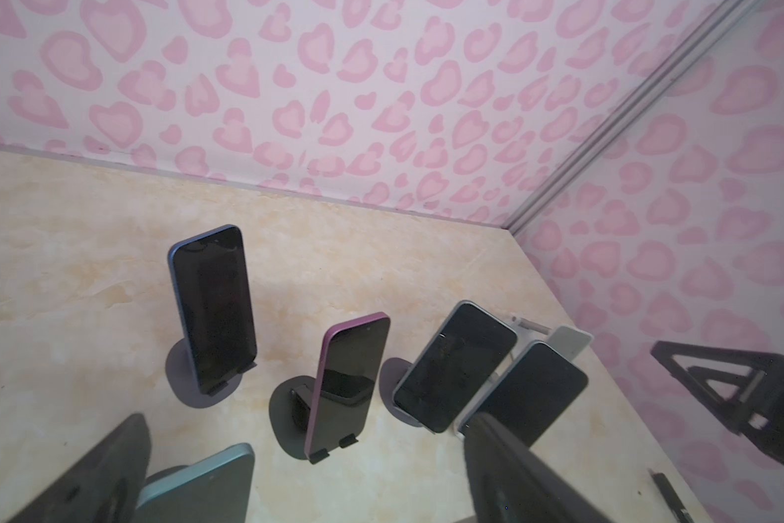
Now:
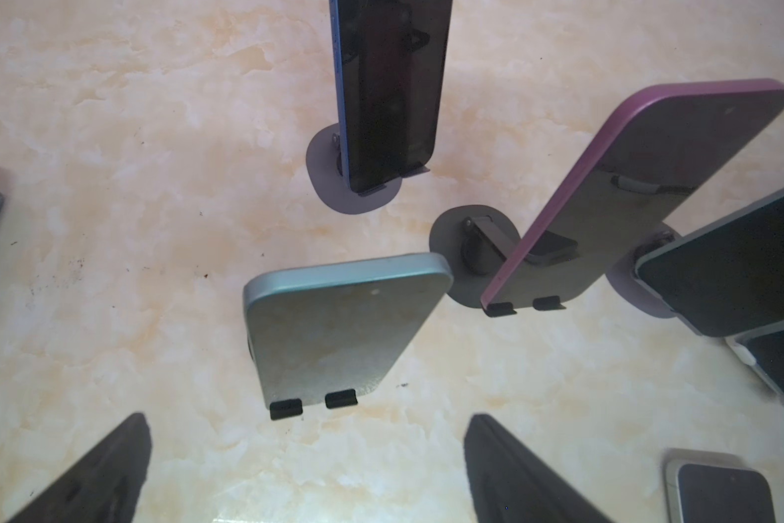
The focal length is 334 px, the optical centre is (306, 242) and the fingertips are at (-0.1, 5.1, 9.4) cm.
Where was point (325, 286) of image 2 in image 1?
[182, 484]
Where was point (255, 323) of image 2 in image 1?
out of view
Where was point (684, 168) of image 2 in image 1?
[361, 365]
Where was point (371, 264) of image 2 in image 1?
[207, 461]
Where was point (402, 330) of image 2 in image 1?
[236, 503]
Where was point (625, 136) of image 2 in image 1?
[329, 352]
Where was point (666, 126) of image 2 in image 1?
[343, 347]
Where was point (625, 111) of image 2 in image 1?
[327, 337]
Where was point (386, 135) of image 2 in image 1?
[222, 351]
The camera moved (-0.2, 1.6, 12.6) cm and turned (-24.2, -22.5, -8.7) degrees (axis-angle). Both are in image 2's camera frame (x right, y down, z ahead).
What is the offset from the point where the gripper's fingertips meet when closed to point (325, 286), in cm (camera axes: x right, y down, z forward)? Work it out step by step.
Match in image 1: (182, 484)
Lens distortion: small, but non-square pixels can throw off triangulation
Estimated depth ≈ 10.1 cm
Right of the camera = (x - centre x) * depth / focal length = (325 - 306) * 10.1 / 334 = 0.6 cm
Down from the camera = (y - centre y) * depth / focal length = (286 - 242) * 10.1 / 334 = 1.3 cm
Offset = (right, down, depth) - fingertips = (0.6, 1.3, 10.1) - (-0.1, 5.1, 9.4) = (0.7, -3.8, 0.7) cm
Would closing now pinch that exact spot? no
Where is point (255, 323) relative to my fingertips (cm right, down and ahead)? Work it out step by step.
Match in image 1: out of view, so can't triangulate
Estimated depth ≈ 11.2 cm
Right of the camera ≈ -1.7 cm
Down from the camera ≈ 2.5 cm
Offset = (right, down, depth) - fingertips = (-1.7, 2.5, 11.2) - (-0.1, 5.1, 9.4) = (-1.6, -2.6, 1.8) cm
Would closing now pinch that exact spot? no
